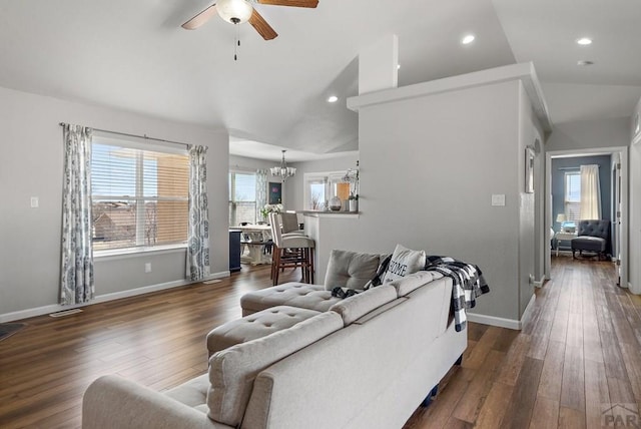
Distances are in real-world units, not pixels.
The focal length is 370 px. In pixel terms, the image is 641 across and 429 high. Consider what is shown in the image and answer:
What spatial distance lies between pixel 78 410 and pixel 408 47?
16.2 feet

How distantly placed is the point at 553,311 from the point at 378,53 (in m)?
3.73

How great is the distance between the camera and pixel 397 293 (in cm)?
197

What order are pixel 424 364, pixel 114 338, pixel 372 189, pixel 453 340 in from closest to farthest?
pixel 424 364, pixel 453 340, pixel 114 338, pixel 372 189

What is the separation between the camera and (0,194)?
3.86m

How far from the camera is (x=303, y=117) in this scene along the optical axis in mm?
6551

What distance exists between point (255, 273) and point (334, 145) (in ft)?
11.3

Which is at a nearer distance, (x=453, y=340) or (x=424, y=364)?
(x=424, y=364)

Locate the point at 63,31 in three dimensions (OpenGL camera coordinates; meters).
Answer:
(-2.39, 1.70, -3.44)

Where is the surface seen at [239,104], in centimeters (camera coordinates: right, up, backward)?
(-120, 163, -549)

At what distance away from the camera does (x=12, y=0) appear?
9.95 feet

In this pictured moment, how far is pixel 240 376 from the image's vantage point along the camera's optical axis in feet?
3.61

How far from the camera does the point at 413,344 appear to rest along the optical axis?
193 centimetres

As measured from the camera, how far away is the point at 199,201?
19.1 feet

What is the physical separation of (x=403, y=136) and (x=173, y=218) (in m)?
3.67

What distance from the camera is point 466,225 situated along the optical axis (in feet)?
12.9

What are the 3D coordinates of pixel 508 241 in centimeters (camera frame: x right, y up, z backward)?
(188, -27, -371)

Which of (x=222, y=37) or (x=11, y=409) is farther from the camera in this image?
(x=222, y=37)

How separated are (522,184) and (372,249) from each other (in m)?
1.80

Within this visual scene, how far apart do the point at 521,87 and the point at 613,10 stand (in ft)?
2.90

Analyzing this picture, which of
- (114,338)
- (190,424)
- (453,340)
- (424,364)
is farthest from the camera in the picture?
(114,338)

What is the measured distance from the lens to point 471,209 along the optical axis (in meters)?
3.91

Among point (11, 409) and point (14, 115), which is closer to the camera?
point (11, 409)
